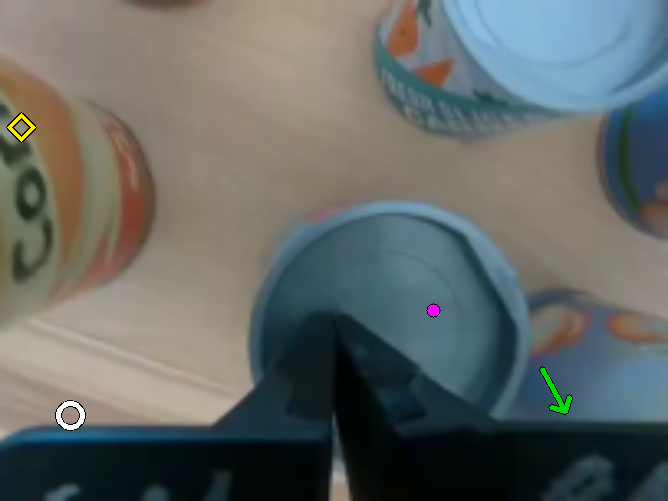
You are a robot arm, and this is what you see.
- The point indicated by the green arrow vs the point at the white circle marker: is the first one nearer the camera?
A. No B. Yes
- B.
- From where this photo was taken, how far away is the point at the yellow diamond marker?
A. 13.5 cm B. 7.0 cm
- B.
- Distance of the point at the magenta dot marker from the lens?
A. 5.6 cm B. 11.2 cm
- B.
